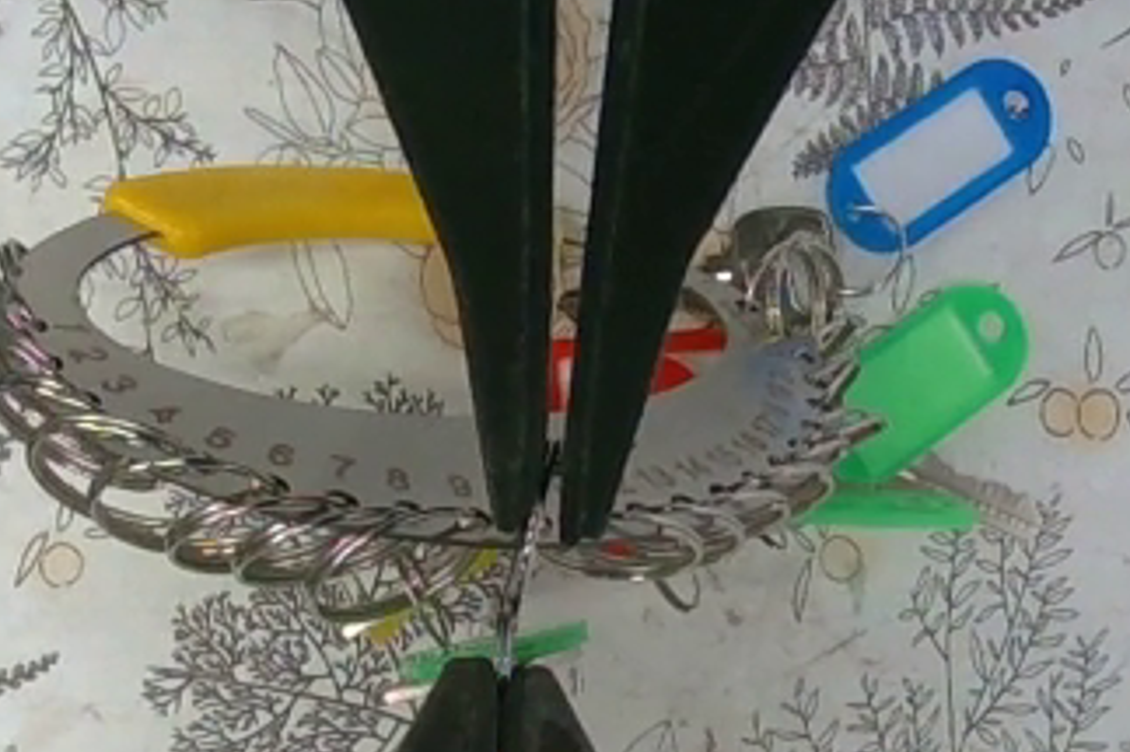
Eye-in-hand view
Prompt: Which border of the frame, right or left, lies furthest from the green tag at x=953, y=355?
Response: left

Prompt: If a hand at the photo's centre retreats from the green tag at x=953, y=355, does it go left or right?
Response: left

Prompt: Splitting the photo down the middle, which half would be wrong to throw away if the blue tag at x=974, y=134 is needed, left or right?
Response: right

